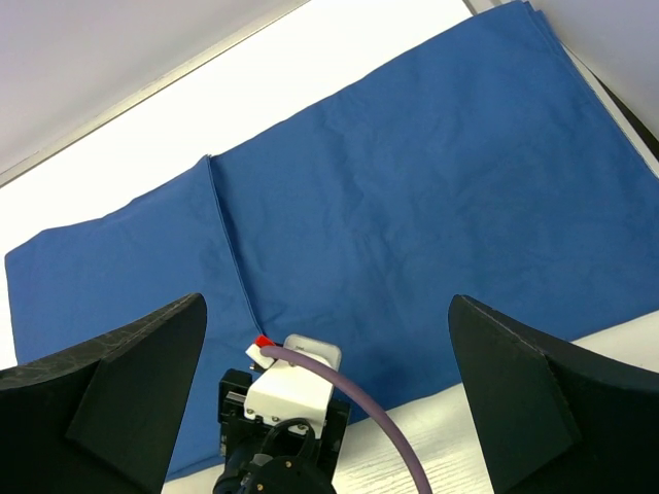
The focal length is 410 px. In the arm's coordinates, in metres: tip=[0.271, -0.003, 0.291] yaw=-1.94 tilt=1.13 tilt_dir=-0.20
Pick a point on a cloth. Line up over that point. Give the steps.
Cloth: pixel (470, 170)
Where the gripper would land: (416, 326)
Gap right in the picture ≈ 0.065 m
Gap up in the picture ≈ 0.165 m
Picture right, in the arm's axes = (cos(yaw), sin(yaw)) = (cos(-1.94), sin(-1.94)) = (-0.361, -0.933)
Picture up, in the arm's axes = (-sin(yaw), cos(yaw)) = (0.933, -0.361)
Move = gap right × picture right + gap up × picture up = 0.065 × (-0.361, -0.933) + 0.165 × (0.933, -0.361) = (0.130, -0.120) m
Target = tip + move = (0.271, -0.003) + (0.130, -0.120) = (0.401, -0.123) m
Distance to move = √(0.130² + (-0.120)²) = 0.177 m
Lined up to begin with (within 0.02 m)? 0.177 ≥ 0.02, so no
